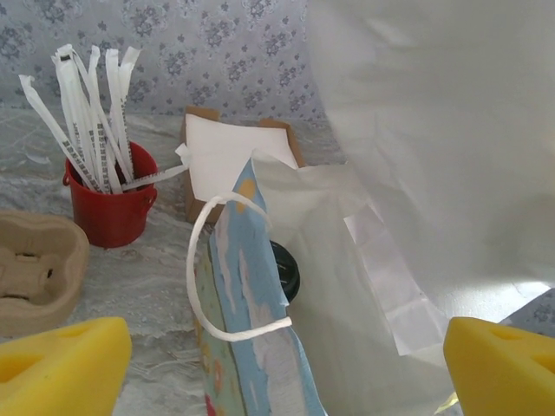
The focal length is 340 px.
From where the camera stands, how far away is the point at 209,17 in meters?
0.55

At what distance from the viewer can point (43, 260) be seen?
0.36 m

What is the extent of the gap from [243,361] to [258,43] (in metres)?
0.55

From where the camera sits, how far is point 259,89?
713 millimetres

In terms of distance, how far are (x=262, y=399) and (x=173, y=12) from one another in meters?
0.54

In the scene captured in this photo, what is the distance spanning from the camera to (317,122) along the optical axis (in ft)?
2.75

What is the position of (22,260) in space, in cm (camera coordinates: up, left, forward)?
(-5.4, 26.8, 34.9)

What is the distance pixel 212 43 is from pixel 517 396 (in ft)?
2.08

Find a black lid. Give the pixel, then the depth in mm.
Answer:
(287, 270), 385 mm

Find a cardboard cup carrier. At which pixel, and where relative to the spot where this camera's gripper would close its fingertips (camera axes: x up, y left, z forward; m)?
[35, 269], offset (-0.028, 0.258, 0.257)

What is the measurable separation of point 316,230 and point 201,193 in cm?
19.9

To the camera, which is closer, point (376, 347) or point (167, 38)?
point (376, 347)

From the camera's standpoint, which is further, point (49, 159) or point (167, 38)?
point (167, 38)

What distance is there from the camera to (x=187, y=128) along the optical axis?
23.01 inches

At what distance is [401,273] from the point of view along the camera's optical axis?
0.28 metres

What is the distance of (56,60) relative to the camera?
344 mm

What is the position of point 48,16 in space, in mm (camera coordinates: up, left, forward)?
(263, 319, 462)

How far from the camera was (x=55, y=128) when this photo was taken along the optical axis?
0.35m

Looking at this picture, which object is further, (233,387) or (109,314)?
(109,314)
